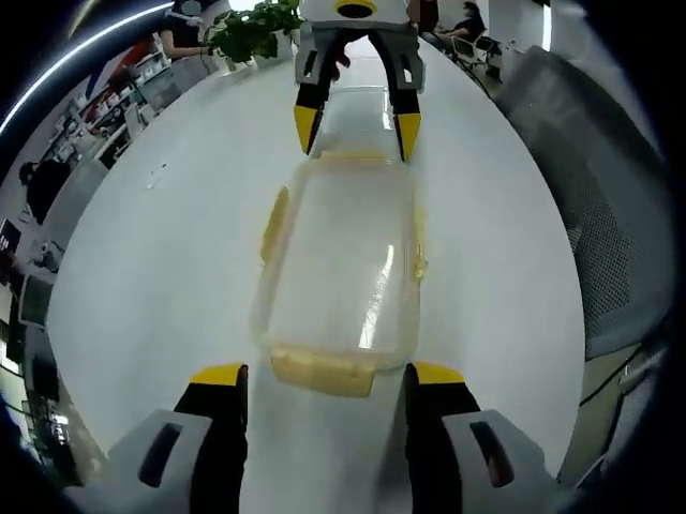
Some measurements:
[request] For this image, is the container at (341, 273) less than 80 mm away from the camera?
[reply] No.
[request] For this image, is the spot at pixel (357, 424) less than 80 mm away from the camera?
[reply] No.
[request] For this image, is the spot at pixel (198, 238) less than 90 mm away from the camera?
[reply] No.
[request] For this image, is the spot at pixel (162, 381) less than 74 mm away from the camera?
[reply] No.
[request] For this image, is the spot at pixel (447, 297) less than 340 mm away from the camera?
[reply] Yes.
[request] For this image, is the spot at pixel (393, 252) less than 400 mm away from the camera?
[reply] Yes.
